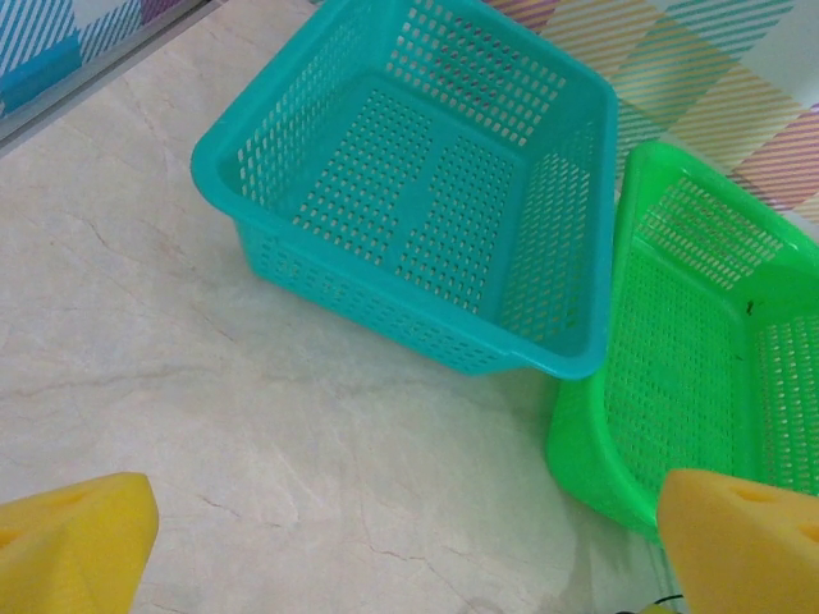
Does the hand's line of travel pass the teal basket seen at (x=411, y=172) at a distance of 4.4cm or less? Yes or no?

Yes.

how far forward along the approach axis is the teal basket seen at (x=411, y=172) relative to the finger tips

Something like 40.8cm.

